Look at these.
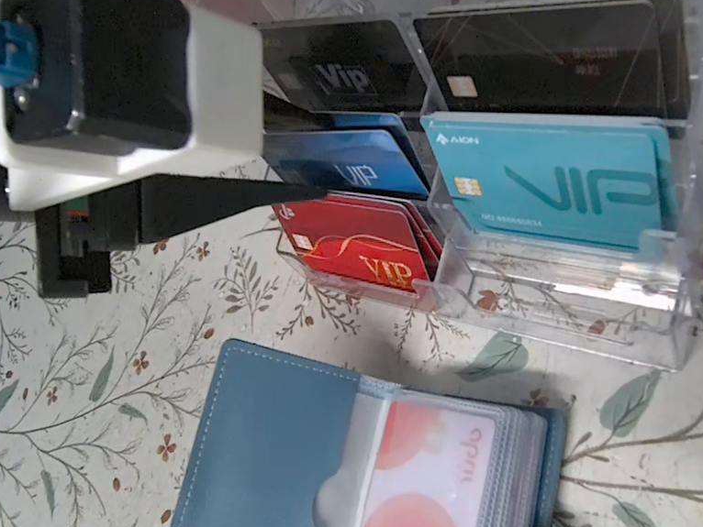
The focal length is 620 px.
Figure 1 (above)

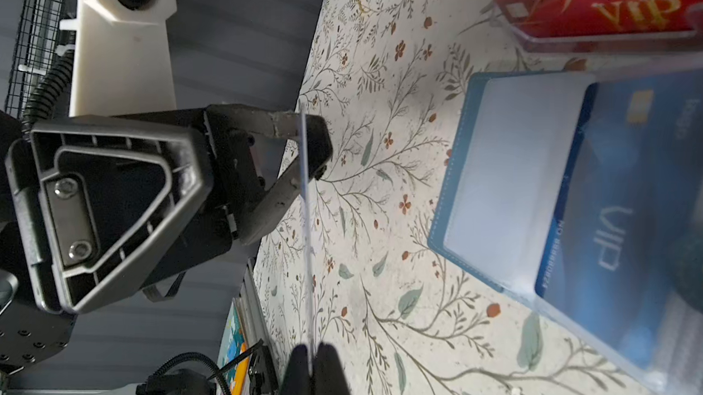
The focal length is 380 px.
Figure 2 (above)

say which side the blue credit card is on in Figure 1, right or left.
Right.
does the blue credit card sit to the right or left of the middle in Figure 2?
Right.
